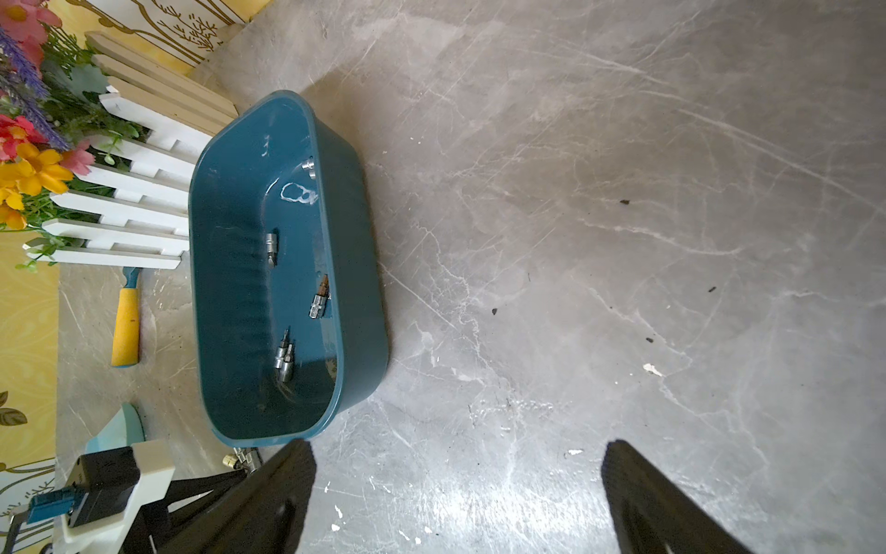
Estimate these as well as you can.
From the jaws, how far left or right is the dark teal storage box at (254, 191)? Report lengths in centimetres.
left: 20.9
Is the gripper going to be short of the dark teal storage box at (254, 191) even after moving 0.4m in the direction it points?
no
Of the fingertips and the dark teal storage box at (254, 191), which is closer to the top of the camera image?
the dark teal storage box at (254, 191)
